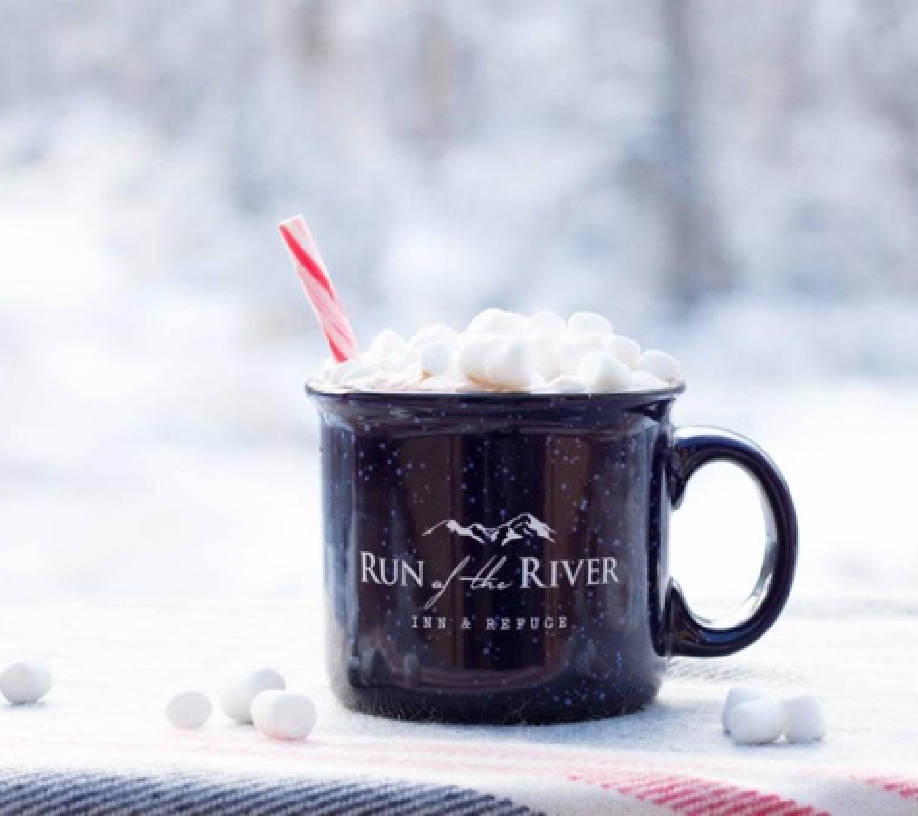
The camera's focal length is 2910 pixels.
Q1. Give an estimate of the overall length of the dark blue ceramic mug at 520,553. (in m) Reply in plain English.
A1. The estimate for the length of the dark blue ceramic mug at 520,553 is 0.122 meters.

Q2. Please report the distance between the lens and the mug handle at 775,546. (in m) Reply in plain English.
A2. The distance from the camera to the mug handle at 775,546 is 0.791 meters.

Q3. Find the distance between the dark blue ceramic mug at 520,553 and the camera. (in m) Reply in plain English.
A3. Seen from the camera, the dark blue ceramic mug at 520,553 lies at a depth of 0.748 meters.

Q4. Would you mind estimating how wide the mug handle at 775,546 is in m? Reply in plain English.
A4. From the image, the width of the mug handle at 775,546 is estimated at 0.035 meters.

